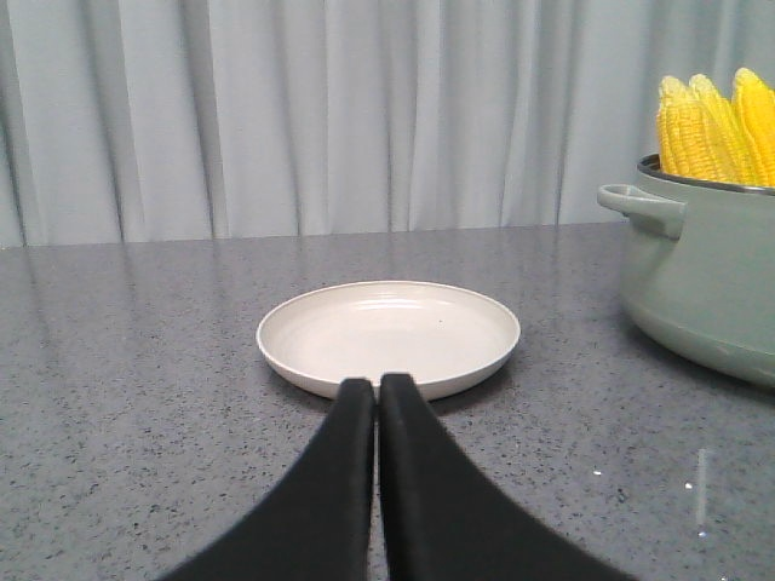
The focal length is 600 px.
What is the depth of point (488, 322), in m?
0.484
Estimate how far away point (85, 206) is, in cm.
82.5
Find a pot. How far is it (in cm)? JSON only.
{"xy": [698, 271], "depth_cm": 39.1}
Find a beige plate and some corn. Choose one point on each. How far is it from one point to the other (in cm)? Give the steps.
Beige plate: pixel (448, 335), depth ≈ 48.5 cm
Corn: pixel (693, 145), depth ≈ 43.8 cm
Offset in the image plane ≈ 22.2 cm
Depth offset = 48.5 − 43.8 = 4.7 cm
Total distance = √(offset in the image plane² + depth offset²) = √(22.2² + 4.7²) = 22.7 cm
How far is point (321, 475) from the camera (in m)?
0.082
